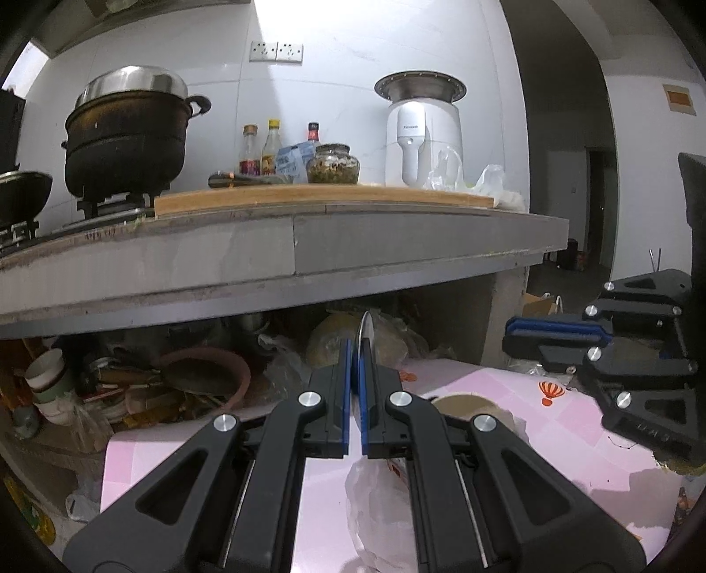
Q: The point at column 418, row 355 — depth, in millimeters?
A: About 610mm.
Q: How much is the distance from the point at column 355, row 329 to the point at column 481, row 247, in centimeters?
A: About 27.2cm.
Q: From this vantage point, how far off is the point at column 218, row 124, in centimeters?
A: About 62.4cm.
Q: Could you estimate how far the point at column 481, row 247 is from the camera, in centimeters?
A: About 35.1cm.
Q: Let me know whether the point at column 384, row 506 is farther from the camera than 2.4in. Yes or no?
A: Yes.
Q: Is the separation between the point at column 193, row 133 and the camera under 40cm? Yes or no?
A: No.
